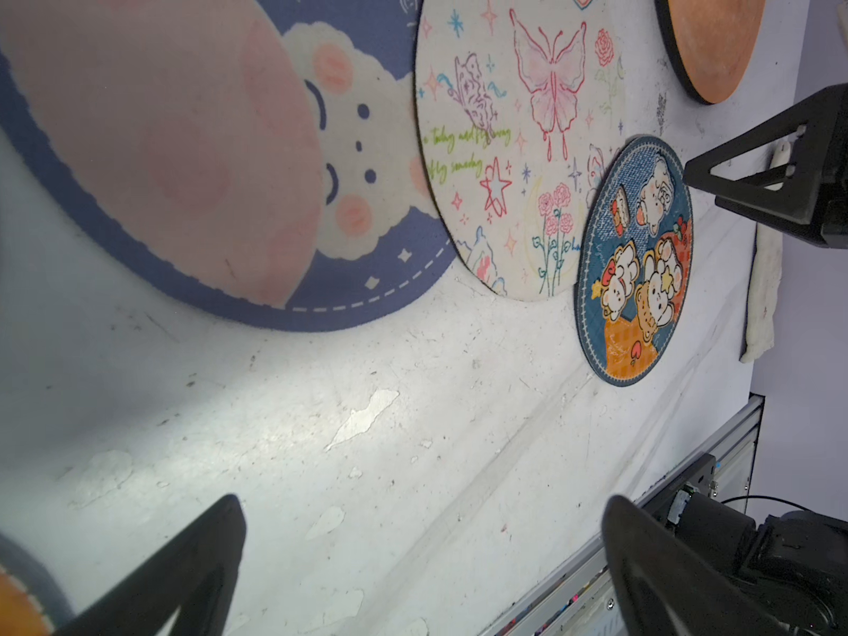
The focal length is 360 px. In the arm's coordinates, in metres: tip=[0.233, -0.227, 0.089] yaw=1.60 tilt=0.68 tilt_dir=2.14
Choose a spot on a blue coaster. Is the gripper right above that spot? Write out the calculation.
Blue coaster: at (639, 235)
Going straight down, the gripper lands at: (335, 419)
Gap right in the picture ~ 0.242 m
Gap up in the picture ~ 0.081 m
Picture right, in the arm's axes = (cos(yaw), sin(yaw)) = (cos(1.60), sin(1.60)) = (-0.029, 1.000)
Picture up, in the arm's axes = (-sin(yaw), cos(yaw)) = (-1.000, -0.029)
Move = gap right * picture right + gap up * picture up = 0.242 * (-0.029, 1.000) + 0.081 * (-1.000, -0.029) = (-0.088, 0.240) m
New position = tip + move = (0.233, -0.227) + (-0.088, 0.240) = (0.145, 0.013) m
Length of the move = sqrt((-0.088)**2 + 0.240**2) = 0.256 m
Lined up (within 0.02 m)? 0.256 >= 0.02, so no
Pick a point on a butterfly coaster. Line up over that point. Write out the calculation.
Butterfly coaster: at (519, 73)
Going straight down, the gripper lands at: (335, 419)
Gap right in the picture ~ 0.100 m
Gap up in the picture ~ 0.152 m
Picture right, in the arm's axes = (cos(yaw), sin(yaw)) = (cos(1.60), sin(1.60)) = (-0.029, 1.000)
Picture up, in the arm's axes = (-sin(yaw), cos(yaw)) = (-1.000, -0.029)
Move = gap right * picture right + gap up * picture up = 0.100 * (-0.029, 1.000) + 0.152 * (-1.000, -0.029) = (-0.155, 0.096) m
New position = tip + move = (0.233, -0.227) + (-0.155, 0.096) = (0.078, -0.131) m
Length of the move = sqrt((-0.155)**2 + 0.096**2) = 0.182 m
Already lined up (within 0.02 m)? 0.182 >= 0.02, so no
